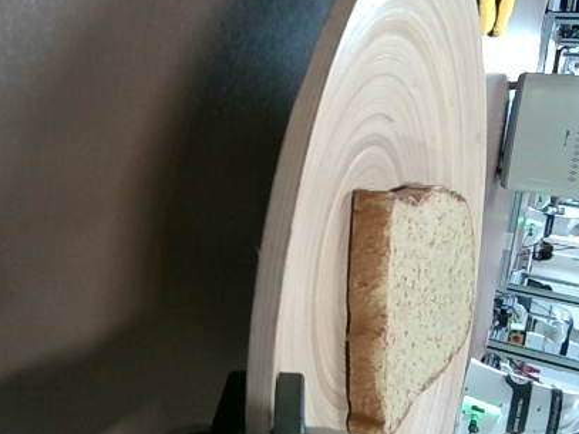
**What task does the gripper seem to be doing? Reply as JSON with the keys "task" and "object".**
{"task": "gripping or moving the dish by its rim", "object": "wooden plate"}

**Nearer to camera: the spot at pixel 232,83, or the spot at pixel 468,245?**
spot at pixel 232,83

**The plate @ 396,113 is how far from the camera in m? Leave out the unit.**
0.265

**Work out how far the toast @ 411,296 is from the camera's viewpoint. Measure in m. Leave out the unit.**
0.263

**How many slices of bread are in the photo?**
There is one slice of bread.

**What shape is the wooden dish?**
The wooden dish is round, with a curved rim.

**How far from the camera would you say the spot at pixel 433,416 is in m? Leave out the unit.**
0.341

